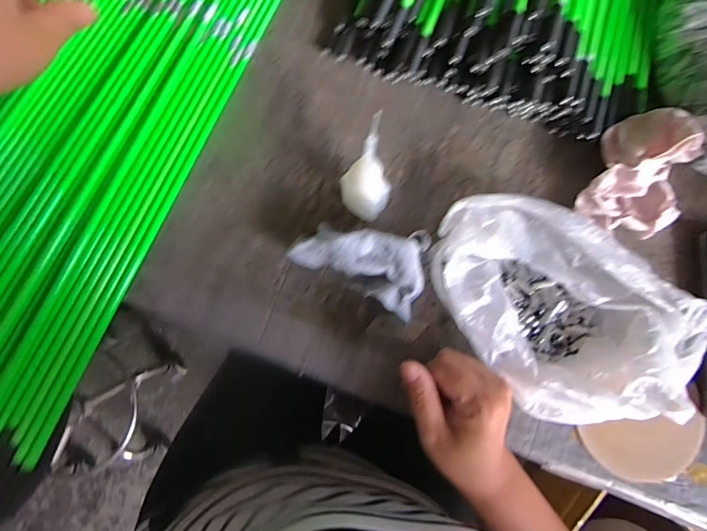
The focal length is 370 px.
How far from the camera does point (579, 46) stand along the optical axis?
0.311 metres

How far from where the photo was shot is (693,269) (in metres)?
0.318

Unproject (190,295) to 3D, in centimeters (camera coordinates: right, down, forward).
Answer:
(-14.2, 2.7, 32.8)

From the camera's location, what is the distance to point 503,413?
25.0cm

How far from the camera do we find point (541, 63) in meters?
0.304

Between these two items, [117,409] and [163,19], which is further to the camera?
[117,409]

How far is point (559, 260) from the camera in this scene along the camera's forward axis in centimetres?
29.8

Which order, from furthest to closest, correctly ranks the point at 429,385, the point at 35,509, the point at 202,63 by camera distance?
the point at 35,509
the point at 202,63
the point at 429,385

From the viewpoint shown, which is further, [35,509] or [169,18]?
[35,509]

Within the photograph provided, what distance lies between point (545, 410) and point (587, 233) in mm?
141

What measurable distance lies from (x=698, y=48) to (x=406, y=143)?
250 mm

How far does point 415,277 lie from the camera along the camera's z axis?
0.291 metres

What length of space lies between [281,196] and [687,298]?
0.328 meters

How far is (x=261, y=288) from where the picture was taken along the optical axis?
0.328 metres

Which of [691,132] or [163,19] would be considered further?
[163,19]

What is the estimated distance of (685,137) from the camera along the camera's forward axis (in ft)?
0.933

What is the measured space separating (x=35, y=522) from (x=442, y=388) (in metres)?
1.407

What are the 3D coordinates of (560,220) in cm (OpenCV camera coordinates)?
(15.7, -3.4, 28.0)

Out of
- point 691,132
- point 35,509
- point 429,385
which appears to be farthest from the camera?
point 35,509

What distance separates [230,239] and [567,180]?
1.007 feet

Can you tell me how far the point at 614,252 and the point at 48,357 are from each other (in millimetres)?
459

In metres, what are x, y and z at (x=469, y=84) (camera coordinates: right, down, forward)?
(0.102, -0.158, 0.326)

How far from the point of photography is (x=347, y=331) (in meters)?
0.323
